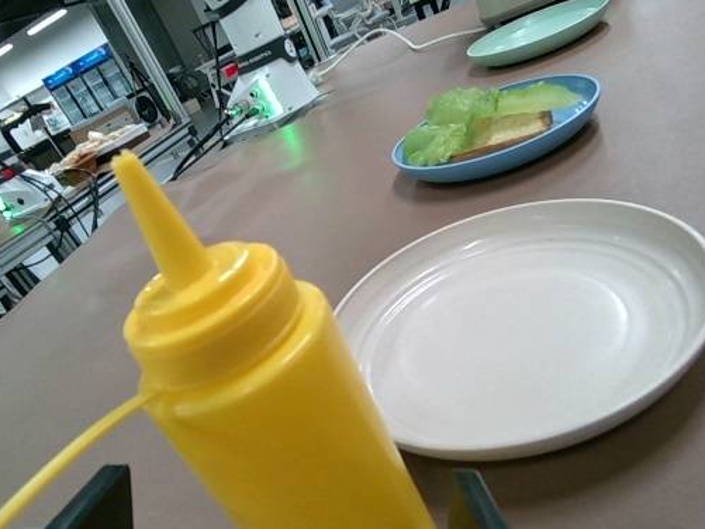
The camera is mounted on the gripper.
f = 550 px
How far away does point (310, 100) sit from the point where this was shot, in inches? 44.9 inches
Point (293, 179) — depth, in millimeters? 733 millimeters
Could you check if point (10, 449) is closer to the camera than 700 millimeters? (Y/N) Y
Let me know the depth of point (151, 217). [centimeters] 10.2 centimeters
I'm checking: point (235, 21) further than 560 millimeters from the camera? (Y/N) Y
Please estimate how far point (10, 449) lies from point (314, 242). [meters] 0.305 meters
